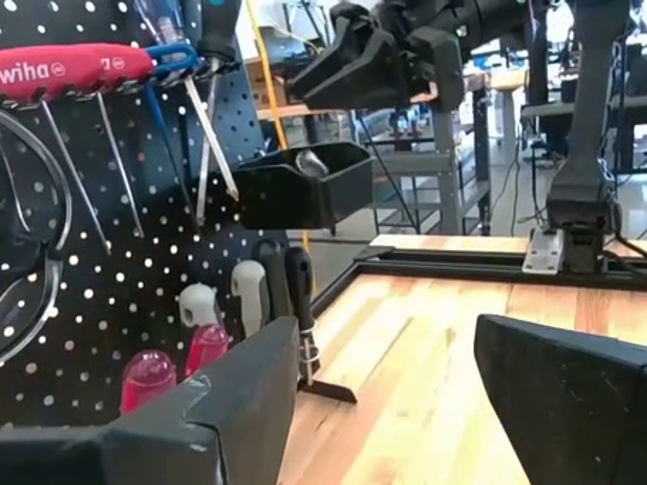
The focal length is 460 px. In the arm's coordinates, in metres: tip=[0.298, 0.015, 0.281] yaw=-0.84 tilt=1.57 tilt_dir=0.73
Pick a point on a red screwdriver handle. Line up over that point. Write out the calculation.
Red screwdriver handle: at (17, 71)
Spot straight below the gripper: below the picture
Error right in the picture ~ -0.178 m
Error up in the picture ~ 0.169 m
Picture right, in the arm's axes = (cos(yaw), sin(yaw)) = (cos(-0.84), sin(-0.84)) = (0.667, -0.745)
Picture up, in the arm's axes = (-sin(yaw), cos(yaw)) = (0.745, 0.667)
Move = error right * picture right + error up * picture up = -0.178 * (0.667, -0.745) + 0.169 * (0.745, 0.667) = (0.007, 0.245) m
Target = tip + move = (0.298, 0.015) + (0.007, 0.245) = (0.305, 0.260) m
Distance to move = sqrt(0.007**2 + 0.245**2) = 0.245 m
Lined up before moving (within 0.02 m)? 0.245 >= 0.02, so no
